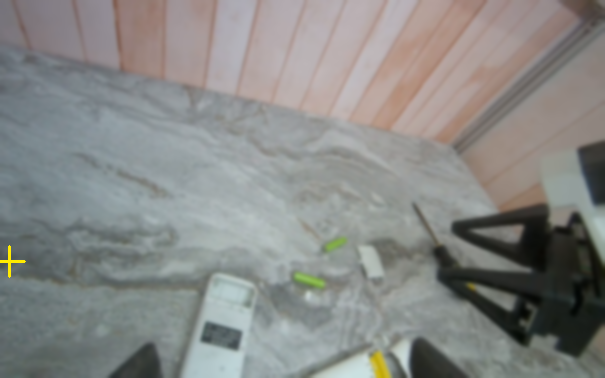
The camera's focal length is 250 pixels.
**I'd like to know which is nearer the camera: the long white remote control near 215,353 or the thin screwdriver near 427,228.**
long white remote control

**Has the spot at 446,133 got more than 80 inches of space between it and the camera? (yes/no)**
no

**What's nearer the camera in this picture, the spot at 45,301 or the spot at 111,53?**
spot at 45,301

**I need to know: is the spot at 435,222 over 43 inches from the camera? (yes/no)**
no

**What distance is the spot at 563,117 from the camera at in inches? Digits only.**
26.3

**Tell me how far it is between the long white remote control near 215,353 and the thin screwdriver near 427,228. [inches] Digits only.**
17.3

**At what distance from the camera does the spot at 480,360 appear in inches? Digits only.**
14.8

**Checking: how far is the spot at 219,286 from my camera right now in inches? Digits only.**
10.3

